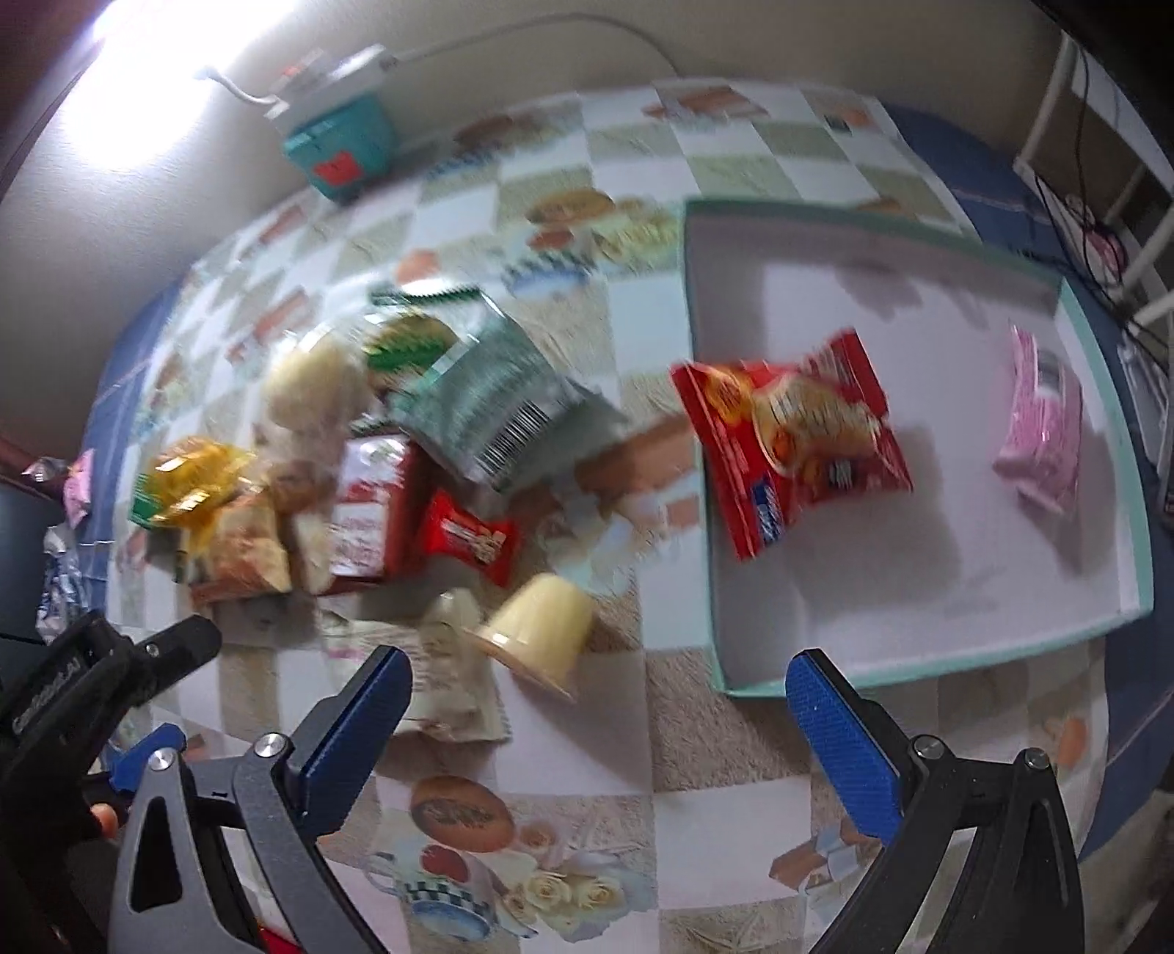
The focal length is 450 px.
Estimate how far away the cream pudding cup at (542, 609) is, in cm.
16.5
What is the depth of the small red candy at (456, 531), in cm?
19.2
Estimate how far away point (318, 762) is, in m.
0.06
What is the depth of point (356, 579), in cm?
17.3
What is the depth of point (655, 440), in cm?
19.5
